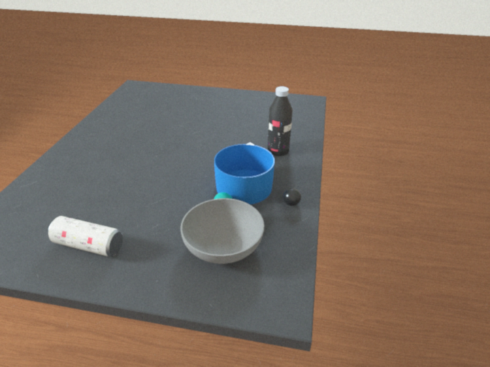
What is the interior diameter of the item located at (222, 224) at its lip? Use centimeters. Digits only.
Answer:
15.3
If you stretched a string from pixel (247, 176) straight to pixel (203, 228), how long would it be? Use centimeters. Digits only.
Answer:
21.0
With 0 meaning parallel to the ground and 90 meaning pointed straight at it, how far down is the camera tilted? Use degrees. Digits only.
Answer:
37
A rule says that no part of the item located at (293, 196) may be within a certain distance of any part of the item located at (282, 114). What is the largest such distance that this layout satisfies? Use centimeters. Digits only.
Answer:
17.7
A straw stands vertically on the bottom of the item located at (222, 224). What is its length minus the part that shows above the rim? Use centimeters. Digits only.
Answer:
5.2
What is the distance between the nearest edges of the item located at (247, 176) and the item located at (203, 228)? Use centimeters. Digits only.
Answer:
4.6
